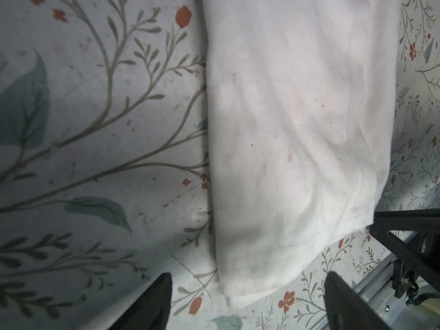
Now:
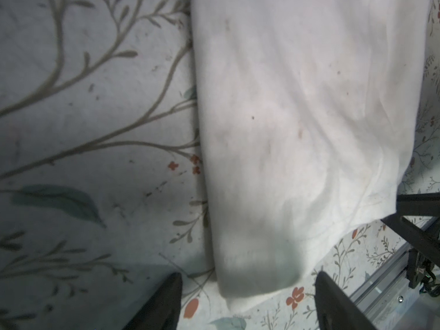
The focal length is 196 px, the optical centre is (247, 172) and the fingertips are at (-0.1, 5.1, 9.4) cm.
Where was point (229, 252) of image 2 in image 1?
[229, 255]
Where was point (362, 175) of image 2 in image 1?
[344, 192]
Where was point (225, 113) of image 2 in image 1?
[230, 141]
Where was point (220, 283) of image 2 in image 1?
[221, 283]
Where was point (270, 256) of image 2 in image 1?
[264, 259]
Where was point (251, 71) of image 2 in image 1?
[251, 110]
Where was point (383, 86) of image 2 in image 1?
[362, 115]
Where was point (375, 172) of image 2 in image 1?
[355, 189]
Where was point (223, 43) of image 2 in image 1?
[230, 89]
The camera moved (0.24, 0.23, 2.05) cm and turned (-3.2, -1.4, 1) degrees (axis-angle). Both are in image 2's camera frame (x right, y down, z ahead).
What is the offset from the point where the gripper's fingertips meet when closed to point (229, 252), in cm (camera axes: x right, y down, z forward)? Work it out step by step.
Same point in image 1: (229, 255)
Lens distortion: small
Corrected for the turn = (229, 255) rotated by (3.2, 1.4, -1) degrees = (235, 242)
Disparity in y = 242 − 252 = -10 px
Pixels from centre = 242 − 172 = 70 px
Depth = (focal length × move down − pixels from centre × move ahead) ÷ disparity = (196 × 0.23 − 70 × 2.05) ÷ (-10) = (45.08 − 143.5) ÷ (-10) = -98.42 ÷ (-10) = 9.8 cm
Right of the camera ≈ -0.9 cm
Down from the camera ≈ 3.8 cm
Offset = (right, down, depth) − fingertips = (-0.9, 3.8, 9.8) − (-0.1, 5.1, 9.4) = (-0.8, -1.3, 0.4) cm
Between the fingers? maybe
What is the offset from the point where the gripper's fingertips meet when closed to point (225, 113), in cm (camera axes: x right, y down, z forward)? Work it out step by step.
Same point in image 1: (230, 141)
Lens distortion: small
Corrected for the turn = (230, 141) rotated by (3.2, 1.4, -1) degrees = (234, 130)
Disparity in y = 130 − 113 = 17 px
Pixels from centre = 130 − 172 = -42 px
Depth = (focal length × move down − pixels from centre × move ahead) ÷ disparity = (196 × 0.23 − (-42) × 2.05) ÷ 17 = (45.08 − (-86.1)) ÷ 17 = 131.18 ÷ 17 = 7.7 cm
Right of the camera = (x − centre x) × depth ÷ focal length = (225 − 247) × 7.7 ÷ 196 = -0.9 cm
Down from the camera = (y − centre y) × depth ÷ focal length = (113 − 172) × 7.7 ÷ 196 = -2.3 cm
Offset = (right, down, depth) − fingertips = (-0.9, -2.3, 7.7) − (-0.1, 5.1, 9.4) = (-0.8, -7.4, -1.7) cm
Between the fingers? no
